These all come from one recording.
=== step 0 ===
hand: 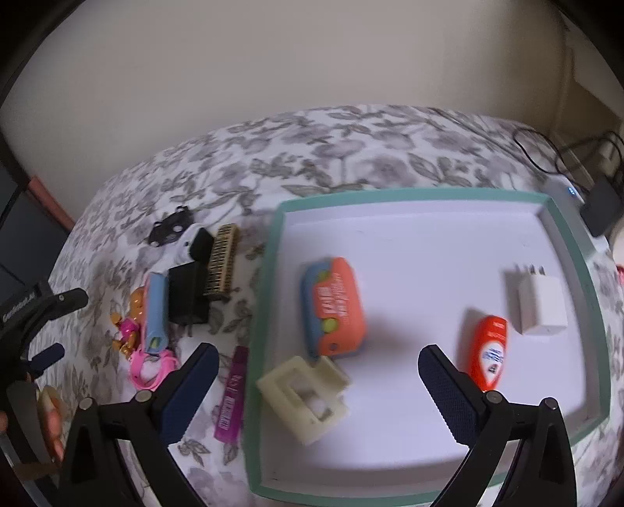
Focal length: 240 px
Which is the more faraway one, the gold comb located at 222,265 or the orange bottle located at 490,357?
The gold comb.
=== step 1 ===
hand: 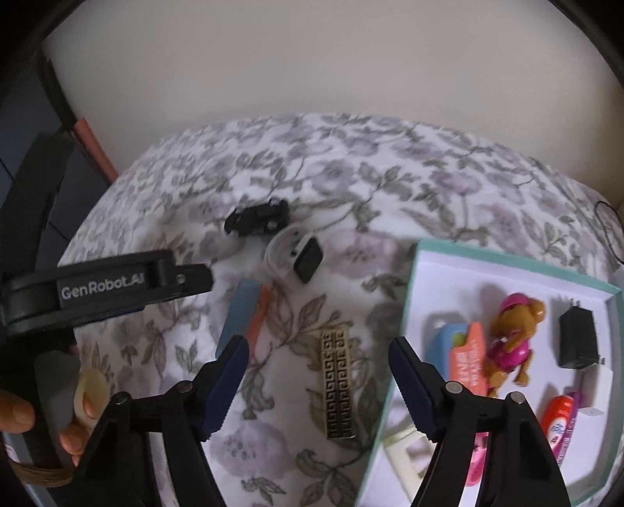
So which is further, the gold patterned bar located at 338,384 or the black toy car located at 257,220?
The black toy car.
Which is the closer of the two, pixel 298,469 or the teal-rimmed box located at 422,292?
Pixel 298,469.
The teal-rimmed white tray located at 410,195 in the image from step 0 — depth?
Approx. 188 mm.
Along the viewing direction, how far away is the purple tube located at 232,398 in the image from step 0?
Approx. 151 mm.
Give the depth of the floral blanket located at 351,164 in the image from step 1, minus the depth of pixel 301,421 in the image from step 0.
163 mm.
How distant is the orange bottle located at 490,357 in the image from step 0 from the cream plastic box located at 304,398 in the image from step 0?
Approx. 119 mm.
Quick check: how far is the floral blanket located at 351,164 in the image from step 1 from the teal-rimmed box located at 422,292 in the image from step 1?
Approx. 189 mm.
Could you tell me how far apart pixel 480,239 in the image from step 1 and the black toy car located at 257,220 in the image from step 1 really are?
Approx. 221 mm.
